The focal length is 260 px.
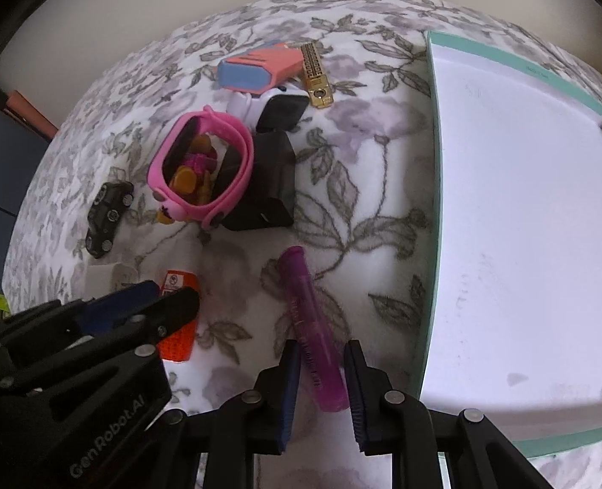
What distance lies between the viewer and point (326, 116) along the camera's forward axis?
171 mm

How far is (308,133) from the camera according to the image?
169mm

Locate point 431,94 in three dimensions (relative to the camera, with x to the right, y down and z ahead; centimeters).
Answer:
(9.4, -11.8, 15.6)

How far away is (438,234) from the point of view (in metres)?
0.105

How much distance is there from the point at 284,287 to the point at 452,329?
88 mm

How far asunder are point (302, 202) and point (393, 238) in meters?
0.056

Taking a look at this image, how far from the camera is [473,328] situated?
104 mm

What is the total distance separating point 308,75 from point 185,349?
0.198 meters

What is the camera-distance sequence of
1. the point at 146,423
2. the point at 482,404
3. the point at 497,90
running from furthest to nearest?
1. the point at 497,90
2. the point at 482,404
3. the point at 146,423

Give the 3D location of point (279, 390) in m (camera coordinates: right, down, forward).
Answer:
(-0.008, 0.046, 0.074)

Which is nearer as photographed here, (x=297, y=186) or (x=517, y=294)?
(x=517, y=294)

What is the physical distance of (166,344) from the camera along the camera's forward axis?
11.8 centimetres

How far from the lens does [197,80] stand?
0.240 metres

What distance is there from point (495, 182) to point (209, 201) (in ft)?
0.537

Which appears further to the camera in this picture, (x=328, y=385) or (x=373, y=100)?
(x=373, y=100)

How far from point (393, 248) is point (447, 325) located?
0.157ft

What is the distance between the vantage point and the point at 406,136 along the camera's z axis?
0.497ft

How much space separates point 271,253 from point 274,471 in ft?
0.411

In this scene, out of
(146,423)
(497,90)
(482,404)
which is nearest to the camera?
(146,423)

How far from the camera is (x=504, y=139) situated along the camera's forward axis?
132mm

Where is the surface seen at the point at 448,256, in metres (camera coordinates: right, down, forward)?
(0.075, 0.004, 0.119)

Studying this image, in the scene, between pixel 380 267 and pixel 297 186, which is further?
pixel 297 186

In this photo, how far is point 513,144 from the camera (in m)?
0.129
